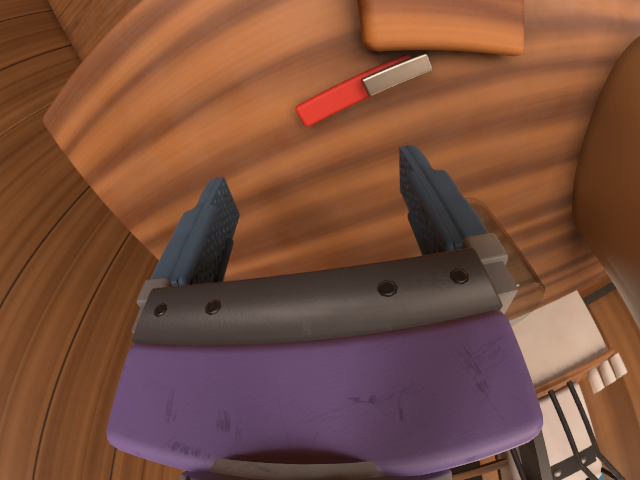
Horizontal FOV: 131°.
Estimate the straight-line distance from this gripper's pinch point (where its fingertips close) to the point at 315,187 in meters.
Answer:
0.084

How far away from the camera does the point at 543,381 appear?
2.953 feet

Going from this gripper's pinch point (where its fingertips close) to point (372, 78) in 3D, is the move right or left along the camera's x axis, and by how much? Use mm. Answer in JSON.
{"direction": "right", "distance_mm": 38}

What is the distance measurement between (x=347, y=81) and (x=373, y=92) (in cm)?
1.9

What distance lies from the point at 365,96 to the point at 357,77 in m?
0.015

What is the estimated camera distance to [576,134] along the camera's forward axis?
0.600 feet

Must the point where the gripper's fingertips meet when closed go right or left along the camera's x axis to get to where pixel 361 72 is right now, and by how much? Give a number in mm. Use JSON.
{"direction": "right", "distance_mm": 32}

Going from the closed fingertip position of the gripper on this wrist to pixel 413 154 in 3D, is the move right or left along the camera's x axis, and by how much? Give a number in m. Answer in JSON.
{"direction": "right", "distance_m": 0.049}

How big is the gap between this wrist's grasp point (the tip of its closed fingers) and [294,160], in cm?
7.4

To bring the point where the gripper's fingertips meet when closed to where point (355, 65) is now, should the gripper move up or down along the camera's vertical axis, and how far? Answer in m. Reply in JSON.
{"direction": "up", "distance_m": 0.087}

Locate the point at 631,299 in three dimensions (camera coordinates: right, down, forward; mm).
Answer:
(322, 62, 154)

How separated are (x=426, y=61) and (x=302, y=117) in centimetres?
9.5

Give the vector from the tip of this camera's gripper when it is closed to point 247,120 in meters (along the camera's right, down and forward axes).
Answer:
(-0.050, -0.057, 0.041)

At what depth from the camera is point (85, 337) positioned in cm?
54.4

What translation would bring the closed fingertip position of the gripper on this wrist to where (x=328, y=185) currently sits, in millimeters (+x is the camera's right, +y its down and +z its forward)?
(11, -14, 82)

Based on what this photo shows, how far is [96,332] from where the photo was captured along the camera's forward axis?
0.585 metres

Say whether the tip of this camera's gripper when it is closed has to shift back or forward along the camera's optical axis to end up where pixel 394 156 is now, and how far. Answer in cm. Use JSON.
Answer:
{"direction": "forward", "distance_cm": 6.3}

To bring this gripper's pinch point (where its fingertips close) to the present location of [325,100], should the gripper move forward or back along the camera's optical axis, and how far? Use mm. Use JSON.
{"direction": "forward", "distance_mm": 25}

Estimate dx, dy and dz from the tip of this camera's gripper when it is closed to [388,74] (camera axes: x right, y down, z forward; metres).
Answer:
(0.048, -0.076, 0.007)

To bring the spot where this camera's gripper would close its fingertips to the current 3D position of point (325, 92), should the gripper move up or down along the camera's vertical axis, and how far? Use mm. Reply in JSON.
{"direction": "up", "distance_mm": 68}
